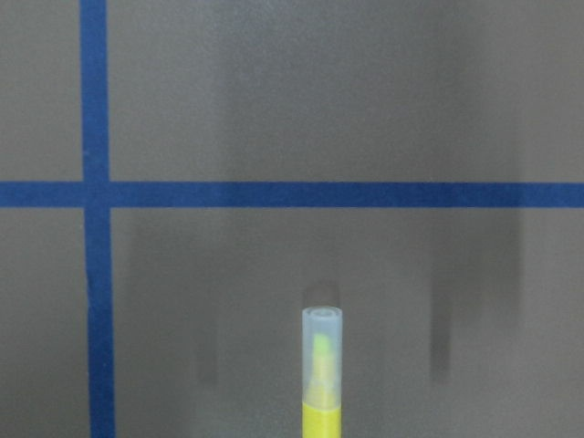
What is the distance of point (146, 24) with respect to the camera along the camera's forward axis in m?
0.16

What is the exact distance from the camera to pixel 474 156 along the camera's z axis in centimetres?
16.7

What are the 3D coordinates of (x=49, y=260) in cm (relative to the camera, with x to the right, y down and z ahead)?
(-9.5, 1.7, 16.5)

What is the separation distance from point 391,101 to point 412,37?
1.00 inches

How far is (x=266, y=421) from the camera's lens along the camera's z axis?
173 millimetres

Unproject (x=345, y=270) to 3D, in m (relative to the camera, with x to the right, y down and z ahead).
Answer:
(0.021, 0.021, 0.169)

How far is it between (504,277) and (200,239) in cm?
12.4

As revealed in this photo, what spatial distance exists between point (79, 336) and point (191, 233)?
0.06 metres

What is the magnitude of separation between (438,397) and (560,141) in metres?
0.12

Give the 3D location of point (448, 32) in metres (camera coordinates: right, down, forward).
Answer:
(0.060, -0.072, 0.163)

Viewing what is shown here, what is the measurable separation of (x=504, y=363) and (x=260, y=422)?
10.4 centimetres

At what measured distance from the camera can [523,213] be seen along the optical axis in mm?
169

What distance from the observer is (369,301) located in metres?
0.17

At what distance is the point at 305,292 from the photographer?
0.554 ft

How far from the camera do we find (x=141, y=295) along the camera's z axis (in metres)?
0.17

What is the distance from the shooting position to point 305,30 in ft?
0.53

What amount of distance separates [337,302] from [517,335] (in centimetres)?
7.6

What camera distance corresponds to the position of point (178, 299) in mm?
168
